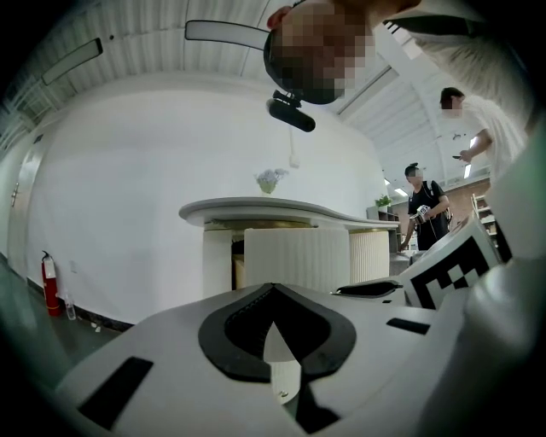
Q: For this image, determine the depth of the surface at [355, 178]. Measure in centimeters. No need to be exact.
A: It's roughly 141 cm from the lens.
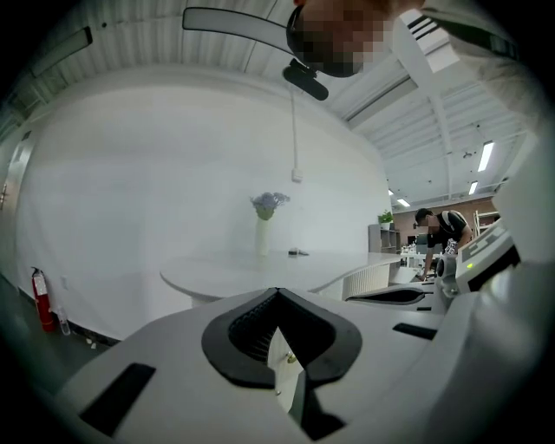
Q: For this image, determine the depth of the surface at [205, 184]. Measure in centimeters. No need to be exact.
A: It's roughly 71 cm from the lens.
